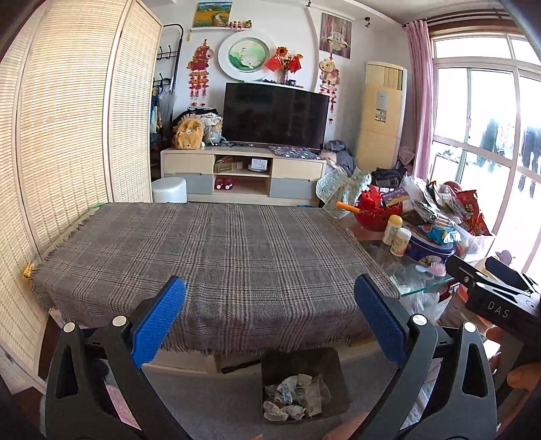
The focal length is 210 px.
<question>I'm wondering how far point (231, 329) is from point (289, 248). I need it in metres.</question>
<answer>0.287 m</answer>
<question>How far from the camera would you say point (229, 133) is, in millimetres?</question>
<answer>1942 mm</answer>
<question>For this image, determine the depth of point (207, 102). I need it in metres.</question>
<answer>1.894 m</answer>
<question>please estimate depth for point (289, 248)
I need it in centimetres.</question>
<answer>57.5 cm</answer>
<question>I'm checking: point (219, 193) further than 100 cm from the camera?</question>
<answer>Yep</answer>
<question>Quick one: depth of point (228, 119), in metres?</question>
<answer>1.883 m</answer>
